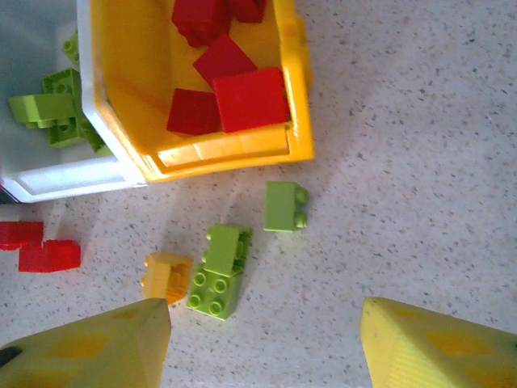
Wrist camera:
Query: distance gripper fingertips→the white bin at (40,171) (cm)? Use a full sentence.
Result: The separation between the fingertips and the white bin at (40,171) measures 22.6 cm.
Query: How far above or below the gripper's pointing line does the yellow bin at (144,60) sit in the in-hand camera (cm)? Use a full sentence.
Result: From the hand camera's perspective, the yellow bin at (144,60) is offset from the gripper centerline by 6.1 cm up.
Query: Verify: TCP axis passes within 4 cm of the green lego at (286,197).
Result: Yes.
Query: Does the TCP fall short of the yellow bin at (144,60) after 10 cm along its heading?
Result: Yes.
Query: Robot, how far are your fingertips from the green brick at (224,258) (cm)? Use a full sentence.
Result: From the fingertips, the distance to the green brick at (224,258) comes to 11.7 cm.
